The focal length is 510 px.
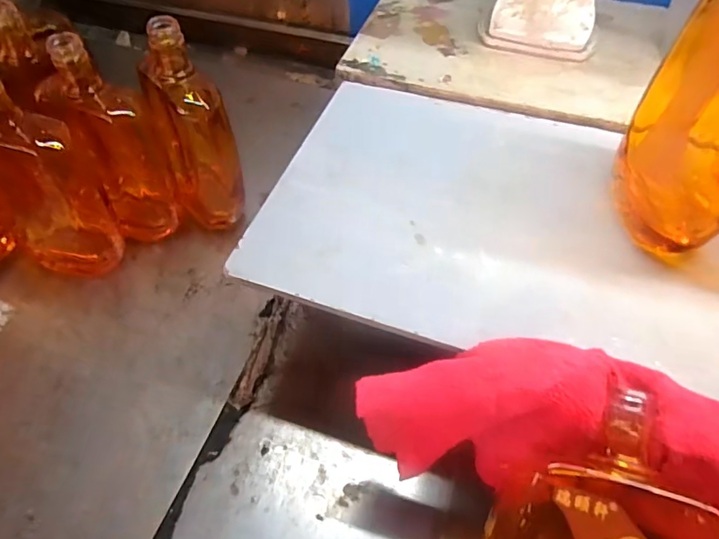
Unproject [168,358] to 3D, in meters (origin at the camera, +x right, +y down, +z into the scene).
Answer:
(-0.165, 0.076, 0.427)

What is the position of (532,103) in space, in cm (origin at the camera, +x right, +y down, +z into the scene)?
(14.7, -14.3, 44.6)

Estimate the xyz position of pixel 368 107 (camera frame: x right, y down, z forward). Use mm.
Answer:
(7, -137, 431)

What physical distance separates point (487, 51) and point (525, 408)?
1.166 ft

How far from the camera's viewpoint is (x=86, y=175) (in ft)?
1.388

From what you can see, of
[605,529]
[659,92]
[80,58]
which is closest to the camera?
[605,529]

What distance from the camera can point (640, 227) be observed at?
0.359 meters

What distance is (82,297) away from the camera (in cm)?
45.9

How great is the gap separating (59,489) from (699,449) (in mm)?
402

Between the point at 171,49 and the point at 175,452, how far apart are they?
0.317 meters

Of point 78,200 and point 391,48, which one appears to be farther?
point 391,48

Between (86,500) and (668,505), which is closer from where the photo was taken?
(668,505)

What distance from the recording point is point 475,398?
275mm

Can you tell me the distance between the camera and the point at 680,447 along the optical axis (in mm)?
255

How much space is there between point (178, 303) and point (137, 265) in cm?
6.4

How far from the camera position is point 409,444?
307mm

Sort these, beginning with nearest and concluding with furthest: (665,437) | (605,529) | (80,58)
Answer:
1. (605,529)
2. (665,437)
3. (80,58)

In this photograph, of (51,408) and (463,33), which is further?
(463,33)

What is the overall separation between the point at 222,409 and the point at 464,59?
1.248 feet

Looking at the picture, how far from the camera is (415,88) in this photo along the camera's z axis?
1.500ft

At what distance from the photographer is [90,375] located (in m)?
0.409

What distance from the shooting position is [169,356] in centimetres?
42.8

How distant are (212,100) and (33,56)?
0.161 m
